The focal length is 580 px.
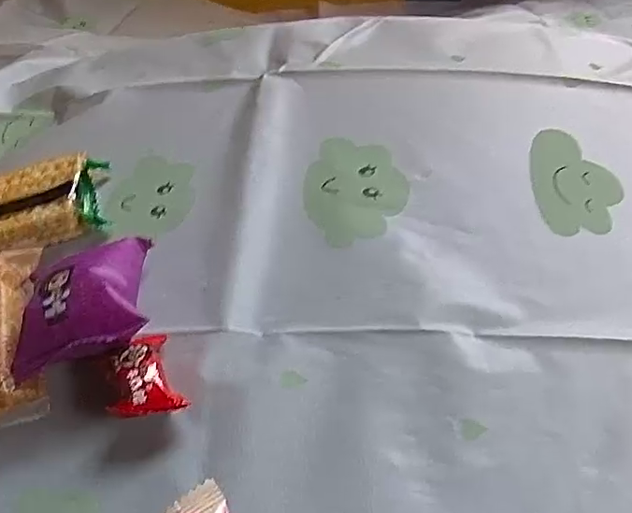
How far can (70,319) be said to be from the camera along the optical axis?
0.599ft

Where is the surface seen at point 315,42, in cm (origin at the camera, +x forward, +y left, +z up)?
(33.0, -0.3, 13.0)

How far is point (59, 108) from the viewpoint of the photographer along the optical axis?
1.074 feet

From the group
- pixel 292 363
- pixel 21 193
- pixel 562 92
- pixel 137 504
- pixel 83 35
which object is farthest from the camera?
pixel 83 35

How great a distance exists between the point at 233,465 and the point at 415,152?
0.16m

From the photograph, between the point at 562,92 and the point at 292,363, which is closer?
the point at 292,363

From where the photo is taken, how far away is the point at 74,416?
18.8 cm

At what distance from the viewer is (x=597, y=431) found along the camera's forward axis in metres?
0.17

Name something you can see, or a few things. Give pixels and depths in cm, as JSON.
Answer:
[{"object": "purple packet", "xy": [81, 307], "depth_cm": 18.3}, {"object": "yellow wafer packet", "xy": [4, 211], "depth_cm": 24.3}, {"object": "red candy", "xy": [144, 377], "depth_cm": 17.8}, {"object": "cloud-print cloth", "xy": [537, 340], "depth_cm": 19.0}]

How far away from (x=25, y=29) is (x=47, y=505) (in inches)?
21.22

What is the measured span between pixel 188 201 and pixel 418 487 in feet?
0.52

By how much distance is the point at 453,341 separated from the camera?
0.632ft

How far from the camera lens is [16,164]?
0.972ft

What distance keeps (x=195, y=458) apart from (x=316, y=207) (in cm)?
11.5

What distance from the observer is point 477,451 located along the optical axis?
166 mm

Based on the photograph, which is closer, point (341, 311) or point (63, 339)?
point (63, 339)

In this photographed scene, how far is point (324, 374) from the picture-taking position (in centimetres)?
18.9

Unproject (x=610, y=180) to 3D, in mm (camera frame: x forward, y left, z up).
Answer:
(239, -133, 43)
